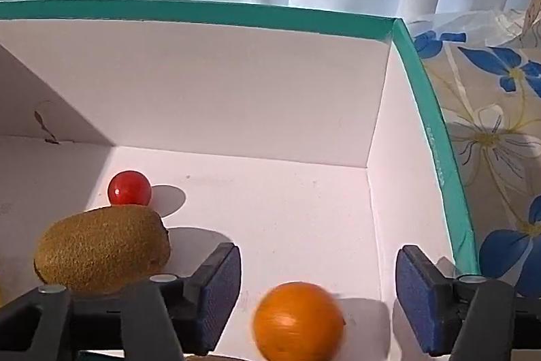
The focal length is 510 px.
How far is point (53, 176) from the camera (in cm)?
30.1
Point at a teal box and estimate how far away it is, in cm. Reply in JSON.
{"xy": [447, 167], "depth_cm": 18.0}
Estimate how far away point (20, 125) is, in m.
0.320
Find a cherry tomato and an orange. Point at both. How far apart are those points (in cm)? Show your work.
Cherry tomato: pixel (128, 187), depth ≈ 27.4 cm
Orange: pixel (299, 327), depth ≈ 19.5 cm
Difference in the image plane ≈ 11.0 cm
Depth difference = 27.4 − 19.5 = 7.9 cm
Distance = √(difference in the image plane² + depth difference²) = √(11.0² + 7.9²) = 13.5 cm
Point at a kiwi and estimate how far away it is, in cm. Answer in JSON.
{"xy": [101, 248], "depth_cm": 22.0}
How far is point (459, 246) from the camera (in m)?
0.152
